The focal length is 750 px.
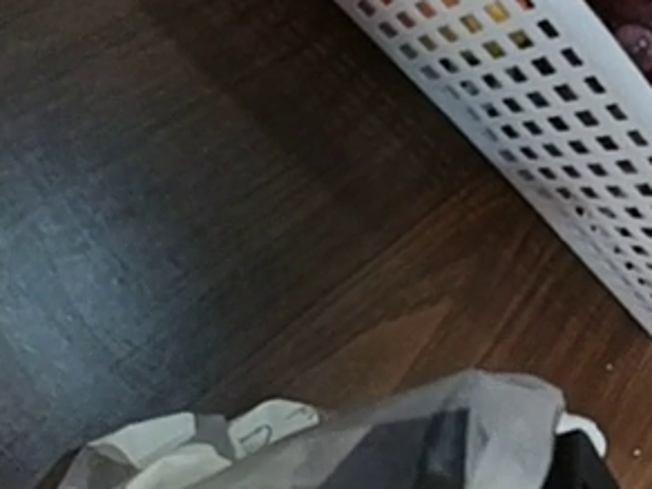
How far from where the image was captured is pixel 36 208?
201mm

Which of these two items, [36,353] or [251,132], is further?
[251,132]

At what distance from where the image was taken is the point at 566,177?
0.808 ft

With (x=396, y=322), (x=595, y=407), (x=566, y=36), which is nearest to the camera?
(x=566, y=36)

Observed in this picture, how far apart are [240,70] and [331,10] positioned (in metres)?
0.046

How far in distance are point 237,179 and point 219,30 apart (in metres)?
0.051

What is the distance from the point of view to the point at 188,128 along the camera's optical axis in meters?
0.228

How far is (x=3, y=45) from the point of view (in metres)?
0.203

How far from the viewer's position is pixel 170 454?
19.6cm

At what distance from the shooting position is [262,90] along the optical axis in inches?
9.58

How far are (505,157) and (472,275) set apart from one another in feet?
0.149

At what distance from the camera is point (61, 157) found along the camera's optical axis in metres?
0.207

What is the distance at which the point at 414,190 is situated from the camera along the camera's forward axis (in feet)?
0.875

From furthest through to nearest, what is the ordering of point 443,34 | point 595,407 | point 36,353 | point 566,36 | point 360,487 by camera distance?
point 595,407, point 443,34, point 36,353, point 566,36, point 360,487

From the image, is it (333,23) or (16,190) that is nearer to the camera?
(16,190)

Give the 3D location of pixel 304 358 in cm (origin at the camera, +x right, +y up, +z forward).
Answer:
(-0.7, -3.5, 23.3)

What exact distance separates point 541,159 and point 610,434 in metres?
0.129

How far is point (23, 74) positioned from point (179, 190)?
5.9 centimetres

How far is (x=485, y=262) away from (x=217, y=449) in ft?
0.418

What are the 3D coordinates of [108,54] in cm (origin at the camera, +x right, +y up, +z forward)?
(-6.7, 5.7, 21.9)

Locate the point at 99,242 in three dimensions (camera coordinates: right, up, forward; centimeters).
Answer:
(-6.4, 0.1, 20.8)

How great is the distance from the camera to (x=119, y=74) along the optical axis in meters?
0.220
